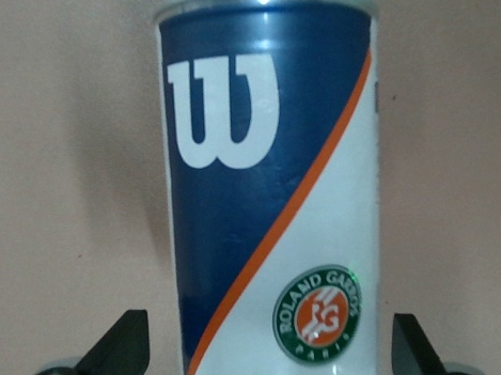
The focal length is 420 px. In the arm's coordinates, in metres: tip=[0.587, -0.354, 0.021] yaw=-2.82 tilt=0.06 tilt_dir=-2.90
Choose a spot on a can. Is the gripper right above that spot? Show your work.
Can: pixel (268, 63)
Going straight down, the gripper lands at: (271, 336)
Gap right in the picture ≈ 0.002 m
Gap up in the picture ≈ 0.097 m
Picture right, in the arm's axes = (cos(yaw), sin(yaw)) = (cos(-2.82), sin(-2.82)) = (-0.949, -0.316)
Picture up, in the arm's axes = (-sin(yaw), cos(yaw)) = (0.316, -0.949)
Move = gap right × picture right + gap up × picture up = 0.002 × (-0.949, -0.316) + 0.097 × (0.316, -0.949) = (0.029, -0.093) m
Goal = tip + move = (0.587, -0.354) + (0.029, -0.093) = (0.616, -0.447) m
Length of the move = √(0.029² + (-0.093)²) = 0.097 m
Lined up (within 0.02 m)? 0.097 ≥ 0.02, so no
